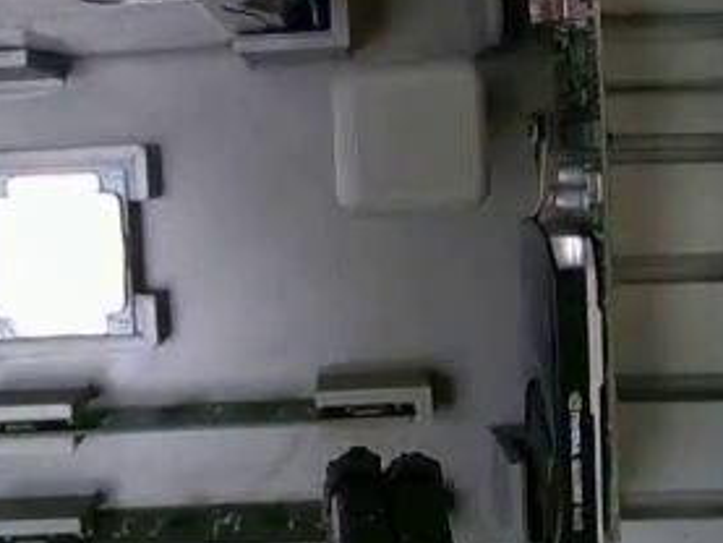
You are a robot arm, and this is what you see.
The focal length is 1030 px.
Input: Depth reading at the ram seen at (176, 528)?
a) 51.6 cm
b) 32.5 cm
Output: b)
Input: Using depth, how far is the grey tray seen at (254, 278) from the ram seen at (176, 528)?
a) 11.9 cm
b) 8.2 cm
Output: b)
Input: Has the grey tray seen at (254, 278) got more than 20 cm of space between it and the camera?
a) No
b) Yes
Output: b)
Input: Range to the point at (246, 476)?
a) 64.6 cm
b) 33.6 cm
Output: b)
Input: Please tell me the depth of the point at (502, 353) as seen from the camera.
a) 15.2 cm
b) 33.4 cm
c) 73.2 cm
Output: b)
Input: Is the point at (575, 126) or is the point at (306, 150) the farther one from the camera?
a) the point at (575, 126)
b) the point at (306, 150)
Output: b)
